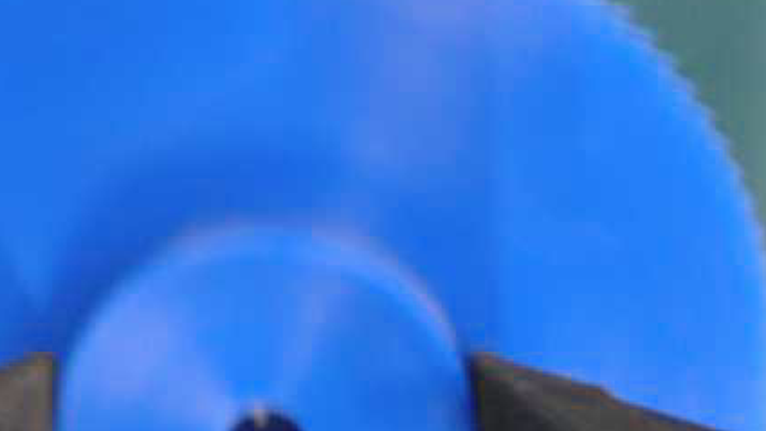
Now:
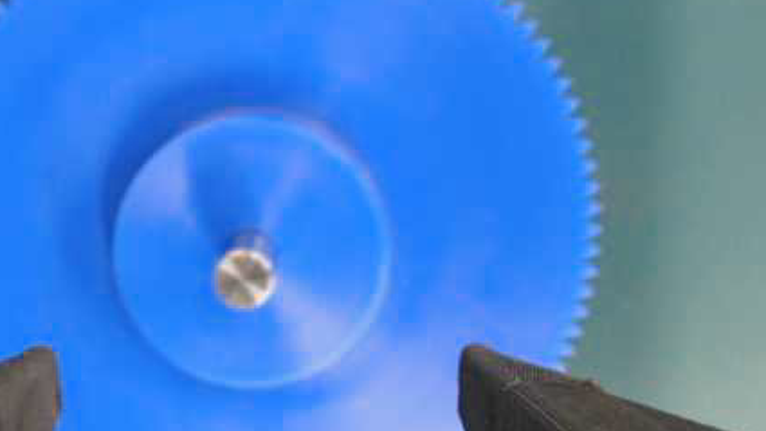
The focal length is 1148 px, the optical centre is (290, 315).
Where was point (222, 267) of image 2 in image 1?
moved
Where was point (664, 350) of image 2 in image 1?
out of view
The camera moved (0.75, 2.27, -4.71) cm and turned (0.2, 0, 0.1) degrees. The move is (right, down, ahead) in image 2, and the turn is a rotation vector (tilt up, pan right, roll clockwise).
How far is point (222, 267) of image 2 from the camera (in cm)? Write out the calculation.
In image 1: it moved, so can't triangulate
Depth: about 23.0 cm
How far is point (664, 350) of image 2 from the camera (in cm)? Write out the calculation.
In image 1: out of view, so can't triangulate
Depth: about 31.9 cm
